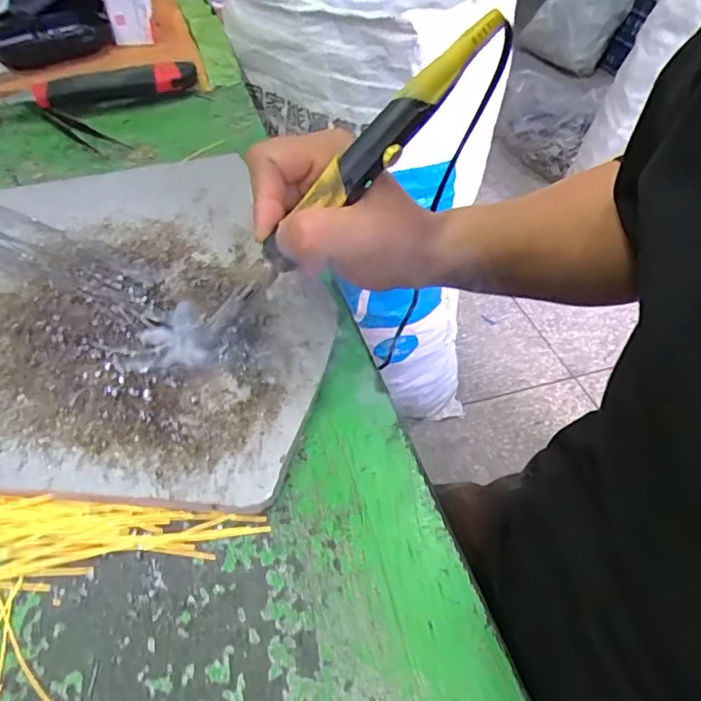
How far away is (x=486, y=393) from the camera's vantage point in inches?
46.93

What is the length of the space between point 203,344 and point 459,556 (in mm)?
155

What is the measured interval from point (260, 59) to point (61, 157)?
0.825 ft

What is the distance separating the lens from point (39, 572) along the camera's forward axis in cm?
21.4

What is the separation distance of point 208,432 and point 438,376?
2.724 feet

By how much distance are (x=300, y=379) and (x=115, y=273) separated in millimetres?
133

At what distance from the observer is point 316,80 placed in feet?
1.796

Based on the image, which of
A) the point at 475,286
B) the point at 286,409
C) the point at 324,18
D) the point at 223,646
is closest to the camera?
the point at 223,646

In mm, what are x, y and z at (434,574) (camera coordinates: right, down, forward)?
(35, 93, 225)

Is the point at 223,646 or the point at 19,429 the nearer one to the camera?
the point at 223,646

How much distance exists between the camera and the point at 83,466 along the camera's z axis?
9.25 inches

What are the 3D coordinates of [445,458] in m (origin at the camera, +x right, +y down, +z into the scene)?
(0.186, 0.212, 1.054)

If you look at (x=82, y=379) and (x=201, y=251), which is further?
(x=201, y=251)

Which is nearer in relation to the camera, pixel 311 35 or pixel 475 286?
pixel 475 286

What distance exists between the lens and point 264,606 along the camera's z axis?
21.3 centimetres

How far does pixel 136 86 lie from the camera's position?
0.470 meters

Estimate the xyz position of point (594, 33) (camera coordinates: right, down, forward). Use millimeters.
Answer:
(1088, -1416, 2400)

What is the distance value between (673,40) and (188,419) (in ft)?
4.901

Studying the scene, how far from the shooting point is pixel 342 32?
50.5 centimetres

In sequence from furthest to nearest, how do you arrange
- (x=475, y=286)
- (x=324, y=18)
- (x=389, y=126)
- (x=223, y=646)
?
1. (x=324, y=18)
2. (x=475, y=286)
3. (x=389, y=126)
4. (x=223, y=646)

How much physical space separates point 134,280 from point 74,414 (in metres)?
0.092

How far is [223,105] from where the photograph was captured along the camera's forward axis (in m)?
0.500

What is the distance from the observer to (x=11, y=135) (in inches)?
17.56
